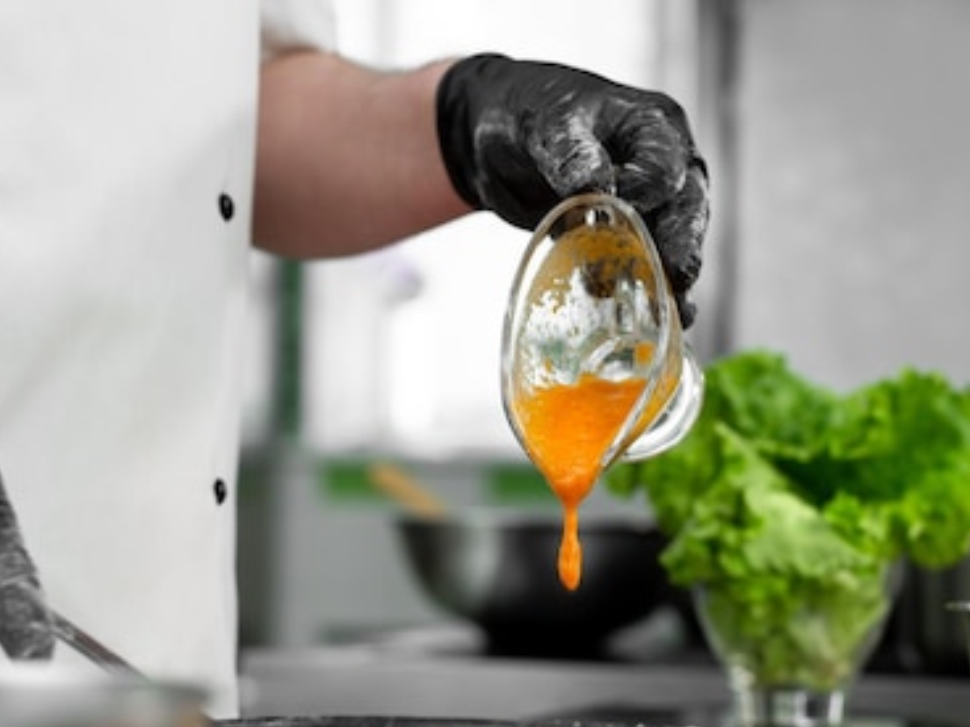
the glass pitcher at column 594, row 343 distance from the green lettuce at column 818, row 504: 0.36 meters
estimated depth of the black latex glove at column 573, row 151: 1.28 meters
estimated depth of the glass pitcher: 1.21 meters
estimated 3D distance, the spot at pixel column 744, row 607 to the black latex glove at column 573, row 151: 0.30 meters
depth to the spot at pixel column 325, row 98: 1.50 meters
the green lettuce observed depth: 1.54 meters
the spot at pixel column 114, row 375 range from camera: 1.36 meters
